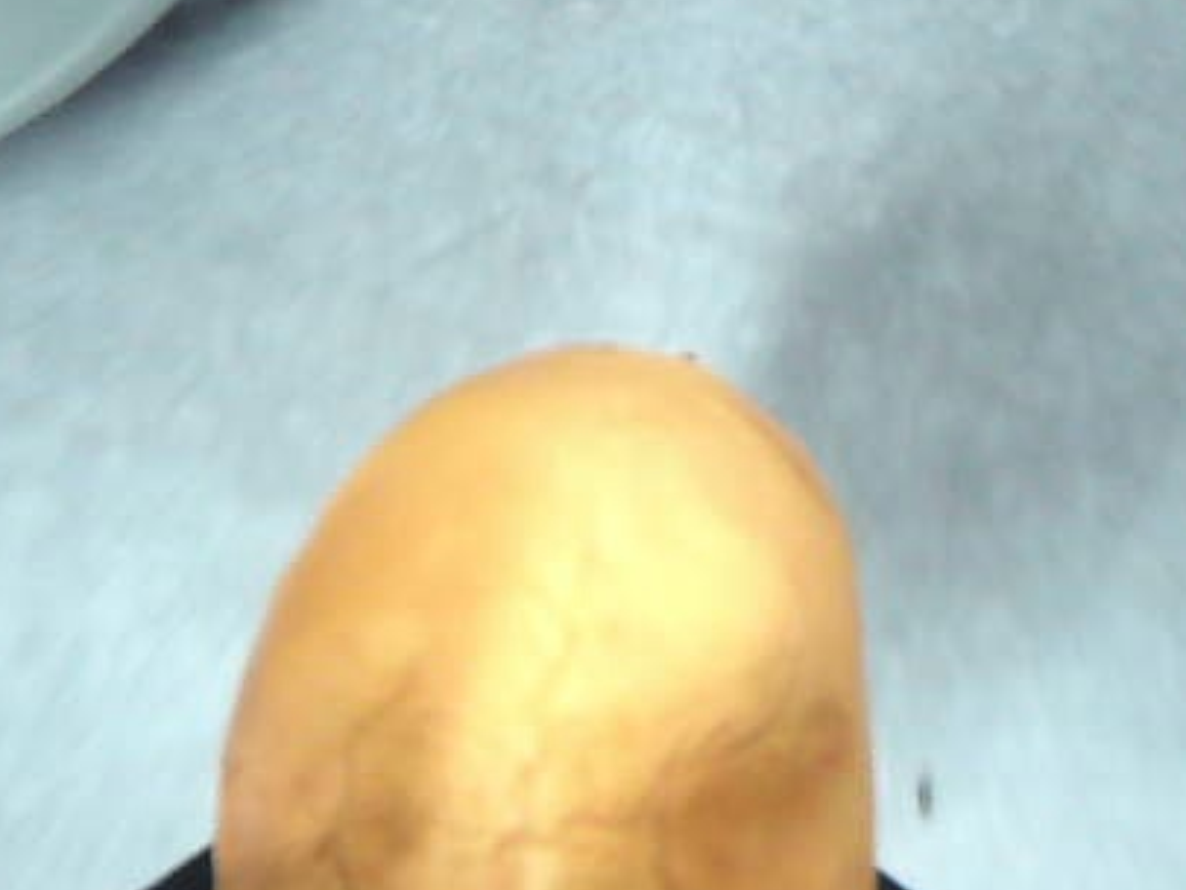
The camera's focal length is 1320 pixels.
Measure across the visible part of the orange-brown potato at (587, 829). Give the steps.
Physical size: about 4.7 cm
Edges: (221, 829), (871, 829)
Apparent size = 871 - 221 = 650 px
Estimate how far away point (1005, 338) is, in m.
0.21
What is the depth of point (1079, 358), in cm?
20.5
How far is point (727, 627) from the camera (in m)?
0.09
